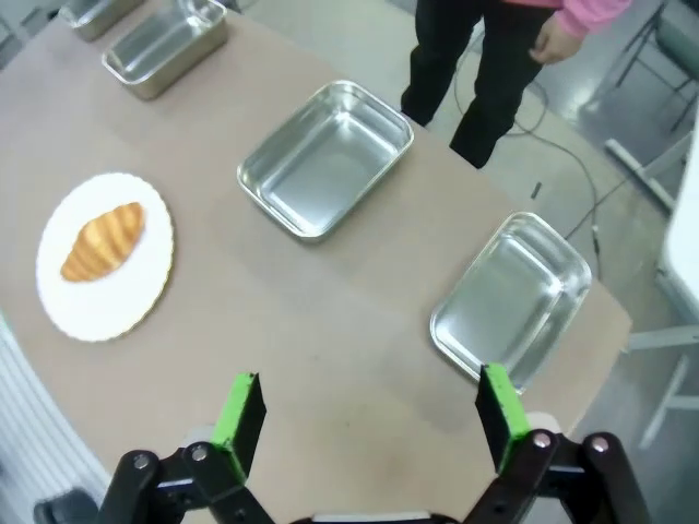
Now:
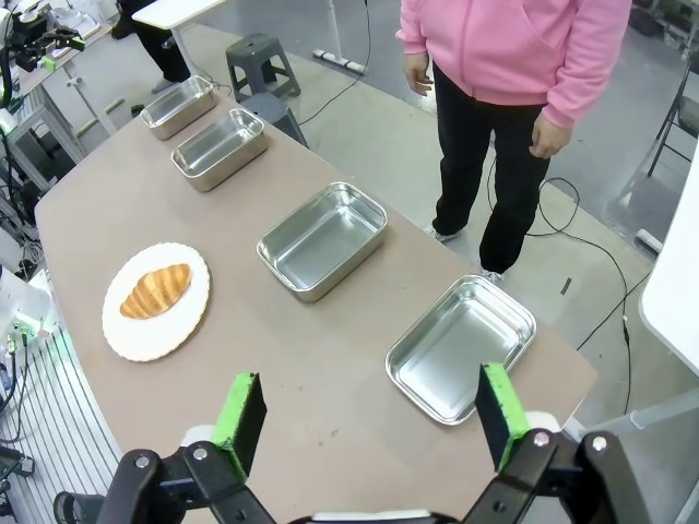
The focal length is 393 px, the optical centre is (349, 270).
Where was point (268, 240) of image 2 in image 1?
[250, 164]
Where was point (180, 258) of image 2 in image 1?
[128, 195]
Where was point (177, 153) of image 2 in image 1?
[110, 54]
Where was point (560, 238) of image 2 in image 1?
[529, 139]
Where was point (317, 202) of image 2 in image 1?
[310, 109]
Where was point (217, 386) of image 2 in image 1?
[204, 366]
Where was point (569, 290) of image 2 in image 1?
[539, 195]
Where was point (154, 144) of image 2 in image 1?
[79, 48]
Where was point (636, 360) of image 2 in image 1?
[604, 271]
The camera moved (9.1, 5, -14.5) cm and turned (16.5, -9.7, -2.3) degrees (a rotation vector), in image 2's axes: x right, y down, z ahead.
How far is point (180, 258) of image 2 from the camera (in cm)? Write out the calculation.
Same point in image 1: (128, 195)
Lens distortion: too large to triangulate
Depth: about 64.4 cm
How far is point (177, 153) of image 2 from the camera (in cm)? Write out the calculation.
Same point in image 1: (110, 54)
Lens distortion: too large to triangulate
Depth: about 74.4 cm
